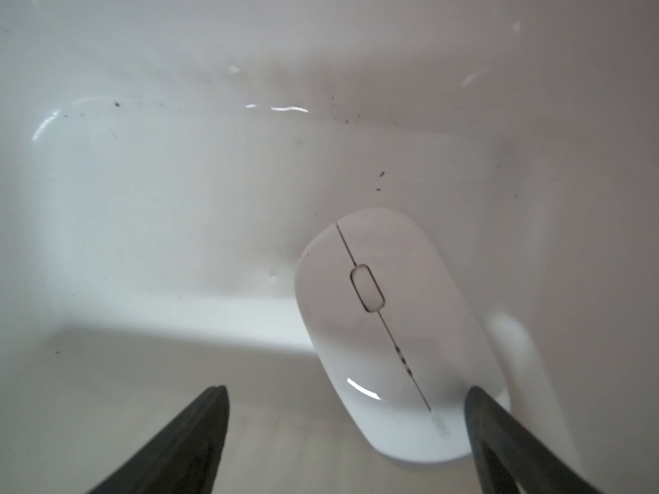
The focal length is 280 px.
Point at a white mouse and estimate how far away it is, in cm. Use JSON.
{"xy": [399, 338], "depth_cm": 9.8}
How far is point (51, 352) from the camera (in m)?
0.148
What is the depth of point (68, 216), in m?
0.132
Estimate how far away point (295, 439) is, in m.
0.145
